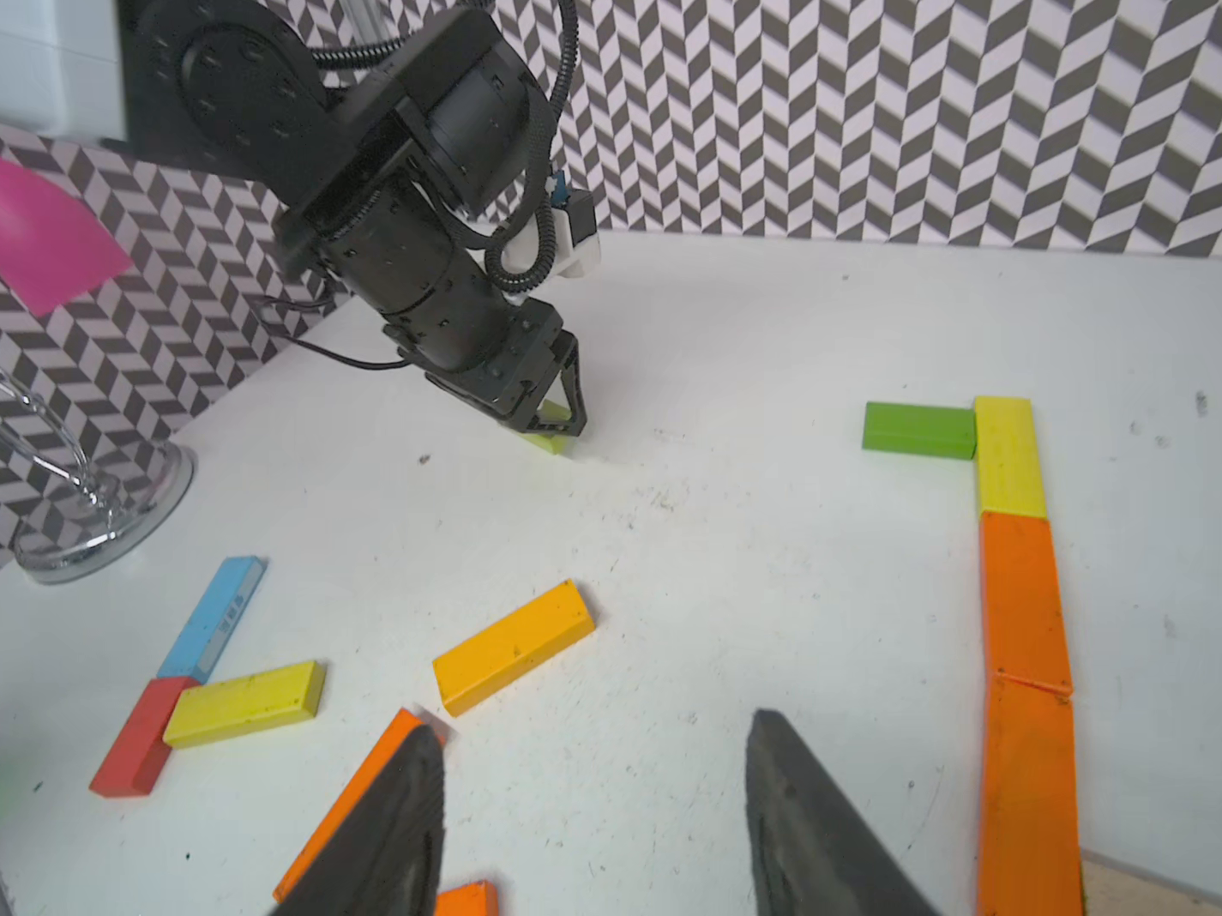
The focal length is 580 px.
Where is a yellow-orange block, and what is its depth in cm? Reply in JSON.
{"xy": [548, 624], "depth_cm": 31.4}
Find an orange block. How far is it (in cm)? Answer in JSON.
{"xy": [1017, 542], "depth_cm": 28.8}
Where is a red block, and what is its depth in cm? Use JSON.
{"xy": [136, 756], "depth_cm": 32.1}
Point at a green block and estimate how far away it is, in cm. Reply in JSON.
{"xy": [903, 428], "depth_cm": 35.1}
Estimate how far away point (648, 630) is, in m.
0.31
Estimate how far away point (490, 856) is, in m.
0.25
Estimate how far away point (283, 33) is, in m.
0.22
